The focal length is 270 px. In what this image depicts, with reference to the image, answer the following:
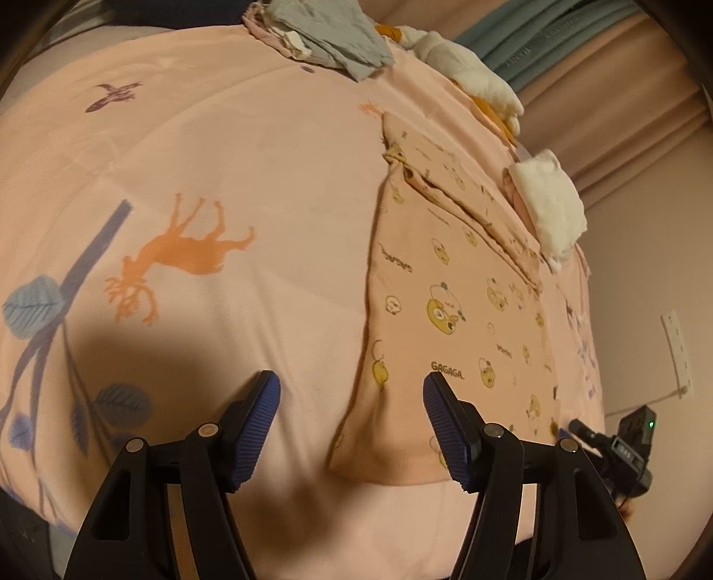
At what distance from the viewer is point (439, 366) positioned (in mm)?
187

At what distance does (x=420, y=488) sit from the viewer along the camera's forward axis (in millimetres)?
138

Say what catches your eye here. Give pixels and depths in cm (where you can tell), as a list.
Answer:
- socket (678, 348)
- pink bed cover (223, 179): 14.7 cm

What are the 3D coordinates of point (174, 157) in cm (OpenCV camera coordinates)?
(-11.7, -9.6, 13.0)

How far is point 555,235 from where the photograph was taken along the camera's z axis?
54.2 cm

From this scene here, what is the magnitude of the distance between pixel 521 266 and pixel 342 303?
377 mm

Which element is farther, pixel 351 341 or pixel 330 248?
pixel 330 248

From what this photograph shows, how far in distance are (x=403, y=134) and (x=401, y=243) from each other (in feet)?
0.749

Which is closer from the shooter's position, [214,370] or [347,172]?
[214,370]

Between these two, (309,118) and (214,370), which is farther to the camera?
(309,118)

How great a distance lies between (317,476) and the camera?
0.365 ft

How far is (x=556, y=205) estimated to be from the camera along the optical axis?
526 mm

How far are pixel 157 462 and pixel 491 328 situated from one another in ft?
0.933

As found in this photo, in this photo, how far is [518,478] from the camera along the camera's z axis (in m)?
0.051

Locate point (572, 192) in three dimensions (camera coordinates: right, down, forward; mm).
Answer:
(598, -312, 534)

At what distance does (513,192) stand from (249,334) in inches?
27.05

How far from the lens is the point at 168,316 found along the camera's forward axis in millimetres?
102

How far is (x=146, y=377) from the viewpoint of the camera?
8.5 centimetres
